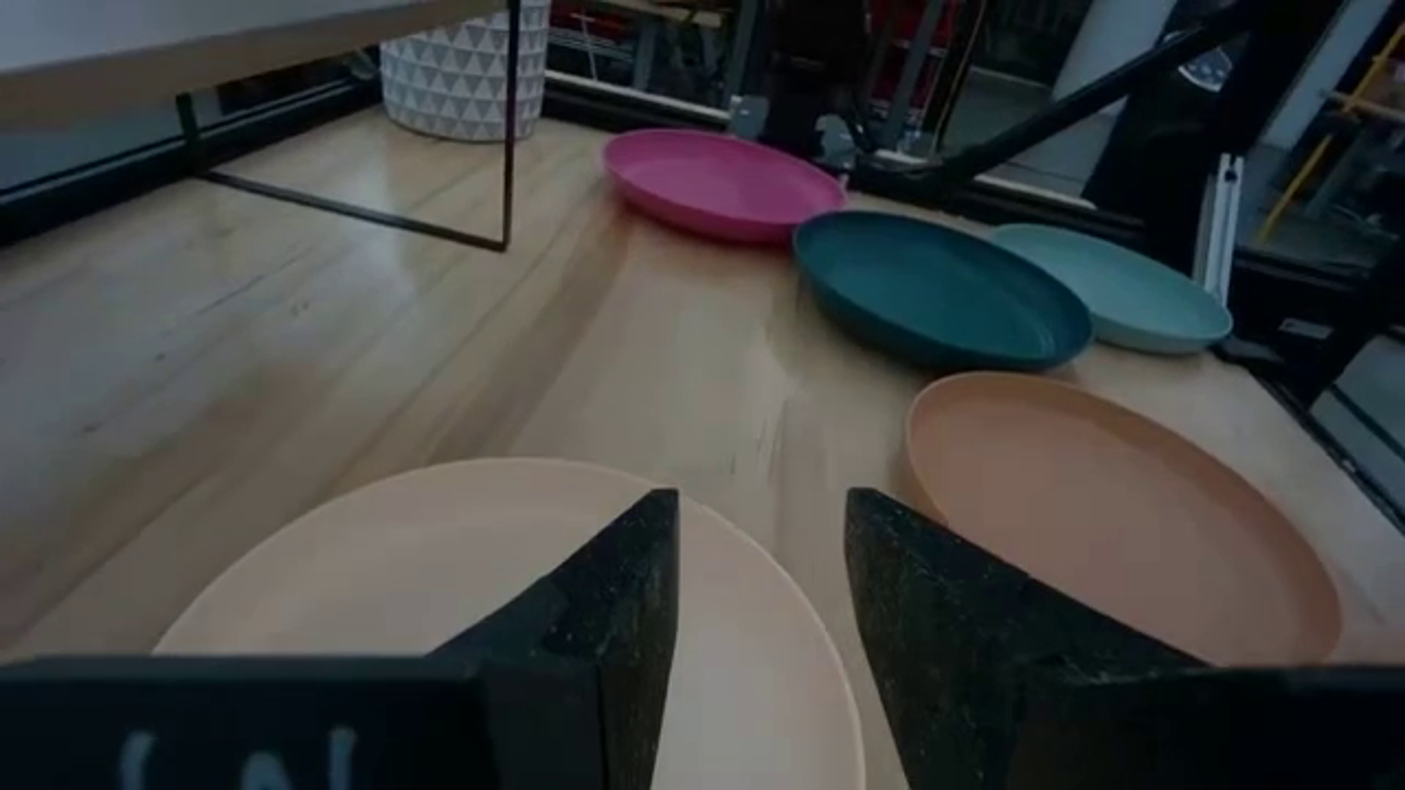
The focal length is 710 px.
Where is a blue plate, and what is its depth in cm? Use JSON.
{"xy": [938, 297], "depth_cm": 47.7}
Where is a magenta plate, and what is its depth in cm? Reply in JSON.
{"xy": [718, 185], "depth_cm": 57.9}
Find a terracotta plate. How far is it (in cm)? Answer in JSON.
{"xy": [1061, 481], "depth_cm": 34.3}
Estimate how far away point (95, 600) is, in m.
0.200
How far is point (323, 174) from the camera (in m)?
0.470
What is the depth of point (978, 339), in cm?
43.7
